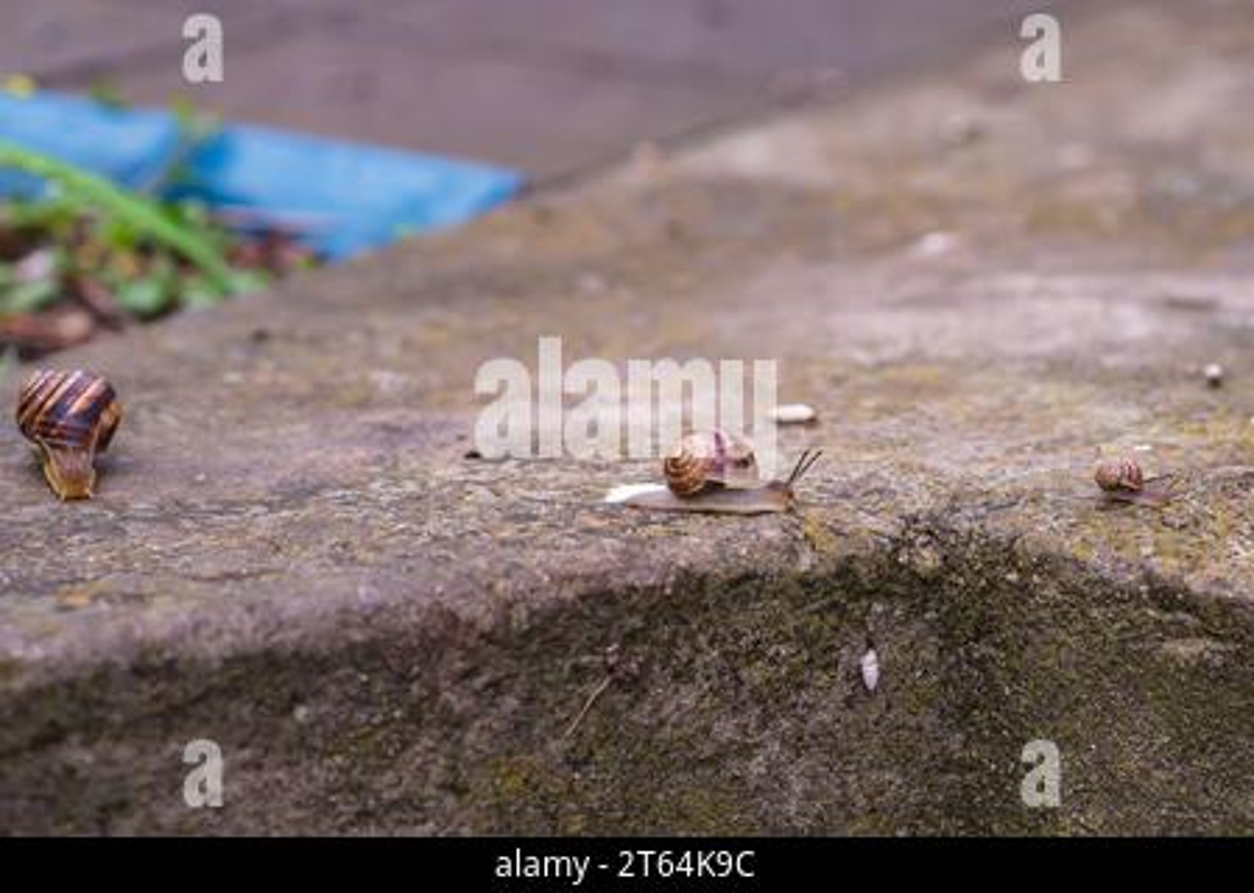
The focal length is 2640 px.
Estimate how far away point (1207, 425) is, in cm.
72.5
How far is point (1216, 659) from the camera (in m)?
0.628
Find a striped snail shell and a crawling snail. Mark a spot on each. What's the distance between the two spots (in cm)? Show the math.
Striped snail shell: at (68, 425), depth ≈ 67.4 cm
Crawling snail: at (719, 478), depth ≈ 66.5 cm
Difference in the image plane ≈ 16.6 cm
Depth difference = 67.4 - 66.5 = 0.9 cm
Distance = √(difference in the image plane² + depth difference²) = √(16.6² + 0.9²) = 16.6 cm
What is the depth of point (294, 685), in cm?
59.7
